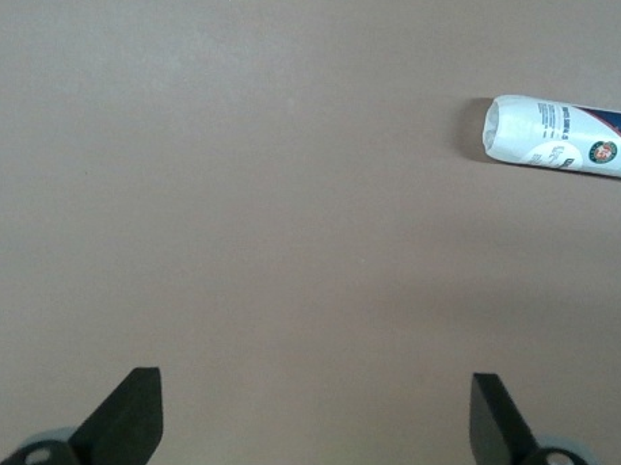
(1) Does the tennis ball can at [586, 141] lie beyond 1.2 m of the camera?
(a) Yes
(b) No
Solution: b
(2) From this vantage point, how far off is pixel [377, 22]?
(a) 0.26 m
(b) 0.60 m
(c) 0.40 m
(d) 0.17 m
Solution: b
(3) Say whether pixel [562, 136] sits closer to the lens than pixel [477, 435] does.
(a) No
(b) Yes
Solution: a
